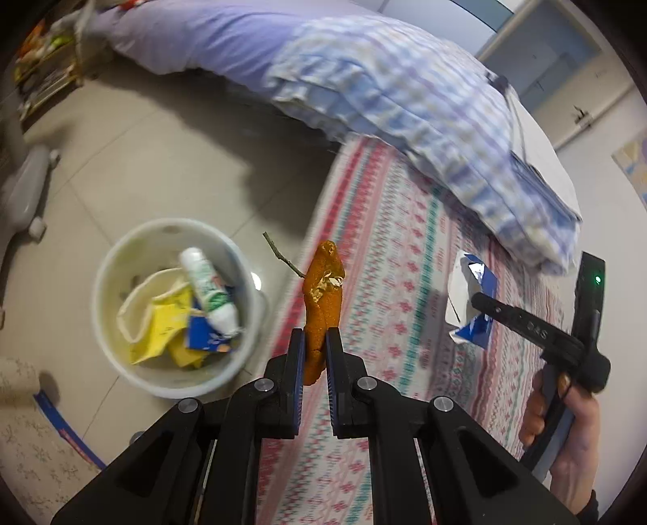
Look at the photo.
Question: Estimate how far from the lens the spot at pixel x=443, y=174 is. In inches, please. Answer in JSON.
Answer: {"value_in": 13.3}

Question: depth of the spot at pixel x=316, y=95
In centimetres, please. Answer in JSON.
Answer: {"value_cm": 34.6}

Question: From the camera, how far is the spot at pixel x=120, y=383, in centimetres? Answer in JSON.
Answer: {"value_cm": 38.7}

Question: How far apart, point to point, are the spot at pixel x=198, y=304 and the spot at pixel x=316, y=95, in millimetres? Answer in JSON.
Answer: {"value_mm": 379}

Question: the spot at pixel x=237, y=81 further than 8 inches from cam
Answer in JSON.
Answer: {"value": true}

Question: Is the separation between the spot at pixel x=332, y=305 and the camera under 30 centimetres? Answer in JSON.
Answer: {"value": true}

